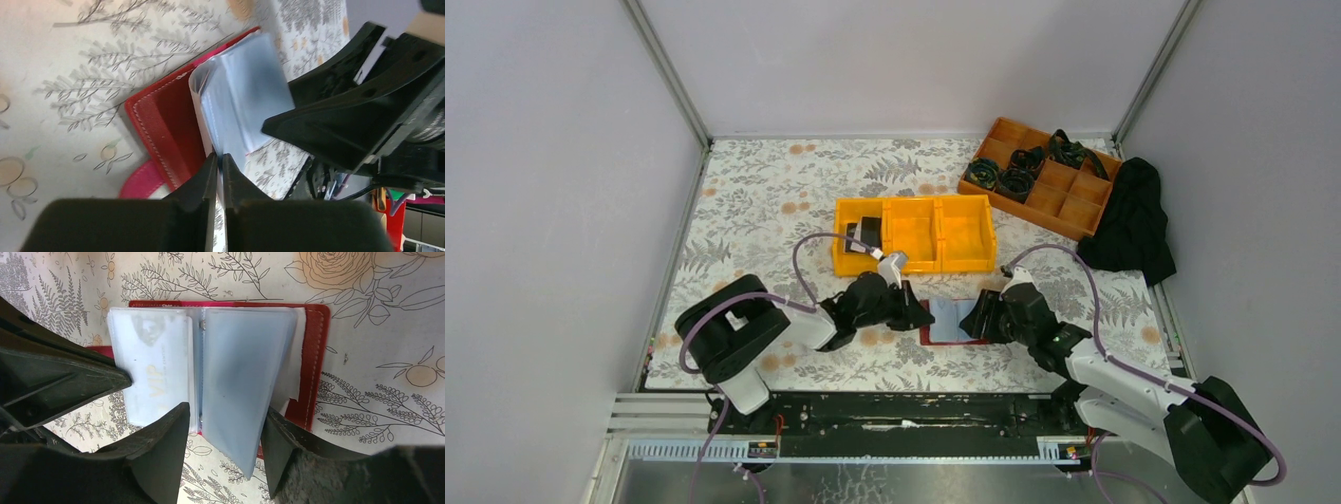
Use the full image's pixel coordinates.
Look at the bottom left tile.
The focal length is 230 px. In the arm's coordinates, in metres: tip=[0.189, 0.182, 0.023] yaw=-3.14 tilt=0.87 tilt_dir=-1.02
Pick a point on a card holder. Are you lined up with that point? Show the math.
Card holder: pixel (315, 357)
Going straight down, the gripper lands at: (226, 407)
Offset right in the image ≈ 0.051 m
Offset up in the image ≈ 0.034 m
Image right, in the arm's axes = (cos(yaw), sin(yaw)) = (cos(-3.14), sin(-3.14)) = (-1.000, -0.002)
Image up, in the arm's axes = (-sin(yaw), cos(yaw)) = (0.002, -1.000)
Move = offset right · image right + offset up · image up = 0.051 · (-1.000, -0.002) + 0.034 · (0.002, -1.000) = (-0.051, -0.034) m
Goal = tip + move = (0.189, 0.182) + (-0.051, -0.034) = (0.138, 0.148) m
Distance to move = √((-0.051)² + (-0.034)²) = 0.061 m
Lined up (within 0.02 m)? 0.061 ≥ 0.02, so no
